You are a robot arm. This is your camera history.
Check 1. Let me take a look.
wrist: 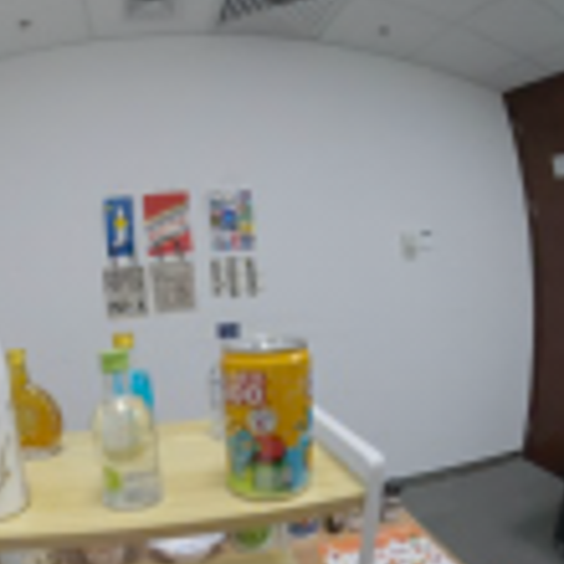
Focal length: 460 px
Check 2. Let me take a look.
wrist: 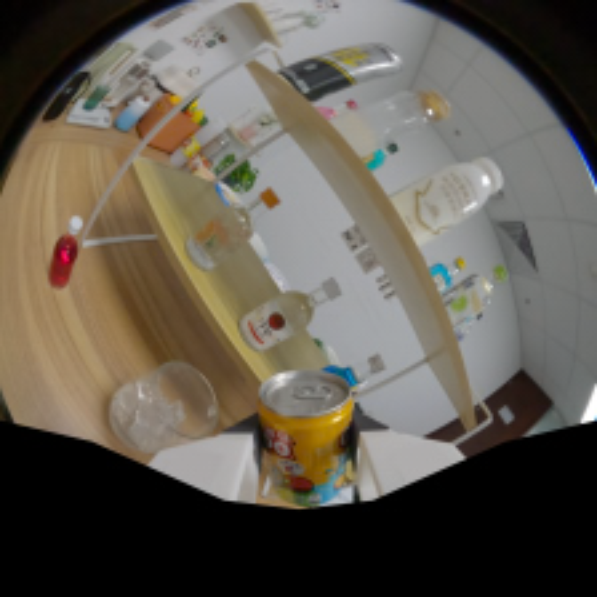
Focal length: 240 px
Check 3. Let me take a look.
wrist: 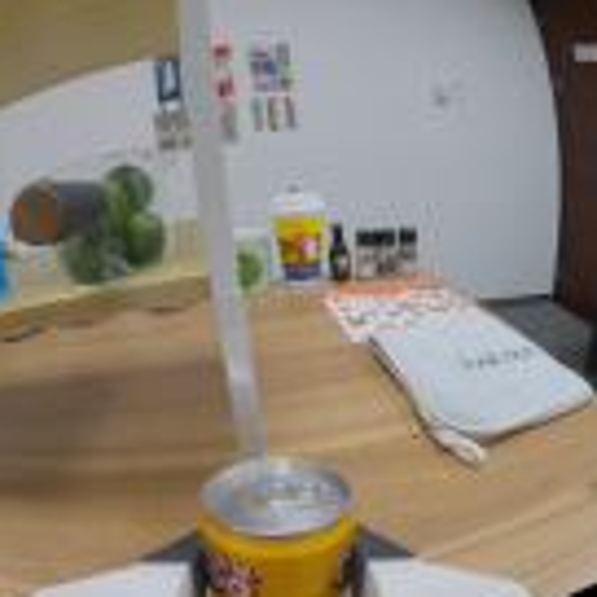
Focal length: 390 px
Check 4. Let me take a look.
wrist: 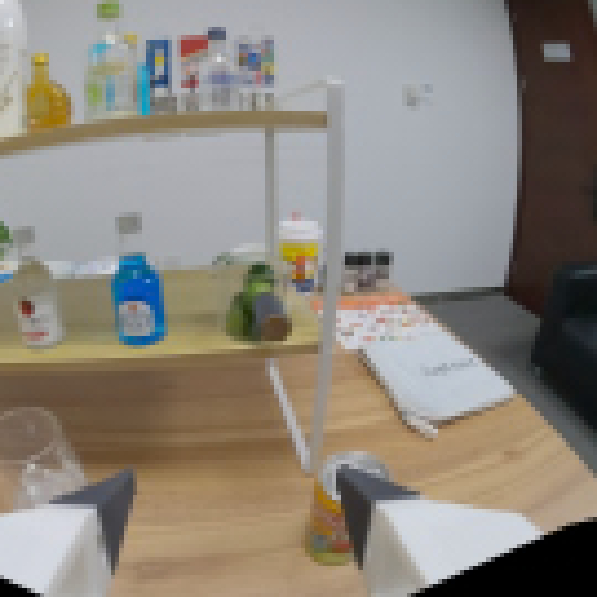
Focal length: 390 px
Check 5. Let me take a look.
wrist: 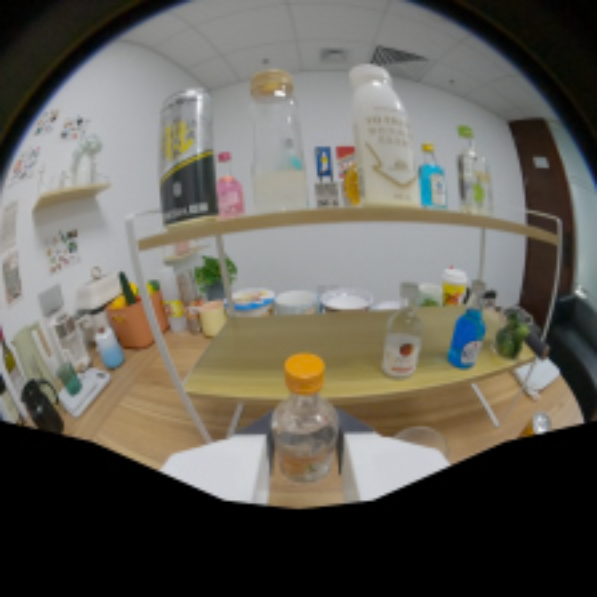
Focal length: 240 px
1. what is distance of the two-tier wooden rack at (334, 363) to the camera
approx. 0.9 feet
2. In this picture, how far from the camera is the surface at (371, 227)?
approx. 6.1 feet
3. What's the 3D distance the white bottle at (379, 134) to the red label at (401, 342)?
approx. 0.6 feet
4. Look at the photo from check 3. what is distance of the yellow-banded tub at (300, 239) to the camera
approx. 1.9 feet
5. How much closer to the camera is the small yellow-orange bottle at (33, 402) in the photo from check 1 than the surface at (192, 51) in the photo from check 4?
4.4 feet
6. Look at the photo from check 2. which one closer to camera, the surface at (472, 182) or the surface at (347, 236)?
the surface at (472, 182)
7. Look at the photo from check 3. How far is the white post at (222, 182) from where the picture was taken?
approx. 0.4 feet
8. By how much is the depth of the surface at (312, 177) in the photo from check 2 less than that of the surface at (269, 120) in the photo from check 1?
1.3 feet
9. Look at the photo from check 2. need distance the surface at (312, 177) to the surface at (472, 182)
approx. 6.3 feet
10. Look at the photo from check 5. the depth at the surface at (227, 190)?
approx. 0.9 feet
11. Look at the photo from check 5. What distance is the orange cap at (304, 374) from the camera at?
approx. 0.3 feet
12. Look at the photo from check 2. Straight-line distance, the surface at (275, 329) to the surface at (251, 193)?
approx. 6.6 feet
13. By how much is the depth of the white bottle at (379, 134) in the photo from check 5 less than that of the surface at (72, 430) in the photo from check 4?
0.8 feet
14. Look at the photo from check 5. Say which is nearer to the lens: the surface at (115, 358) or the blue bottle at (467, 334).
the blue bottle at (467, 334)
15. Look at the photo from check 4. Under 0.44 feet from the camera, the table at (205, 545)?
no
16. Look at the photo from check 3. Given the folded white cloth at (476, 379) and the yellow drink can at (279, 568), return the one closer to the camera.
the yellow drink can
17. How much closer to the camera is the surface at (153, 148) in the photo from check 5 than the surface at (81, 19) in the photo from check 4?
1.4 feet
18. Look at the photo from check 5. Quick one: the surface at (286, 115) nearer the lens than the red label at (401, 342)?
yes
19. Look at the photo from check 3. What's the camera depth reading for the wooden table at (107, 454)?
approx. 0.9 feet
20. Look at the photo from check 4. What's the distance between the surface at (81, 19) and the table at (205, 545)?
approx. 7.5 feet
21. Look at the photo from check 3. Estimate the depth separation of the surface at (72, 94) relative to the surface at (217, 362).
approx. 3.7 feet
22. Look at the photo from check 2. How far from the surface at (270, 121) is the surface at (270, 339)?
approx. 4.8 feet
